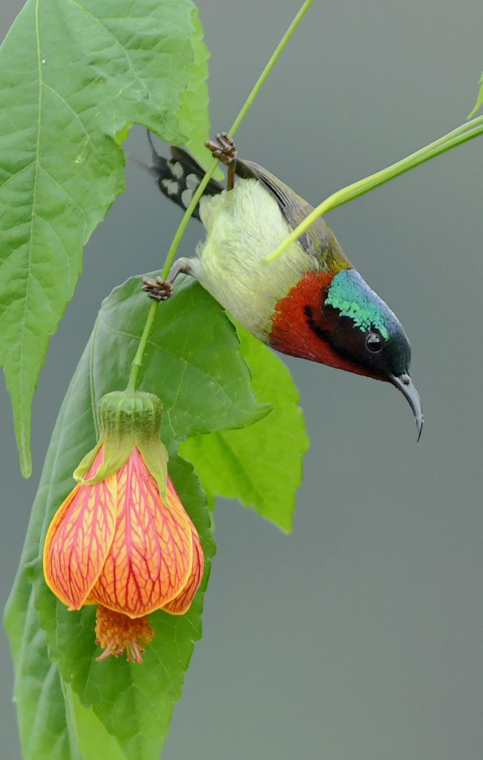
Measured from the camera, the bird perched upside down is 0.326 m away.
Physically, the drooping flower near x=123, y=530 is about 0.054 m in length.
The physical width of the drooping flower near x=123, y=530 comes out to 0.030 m.
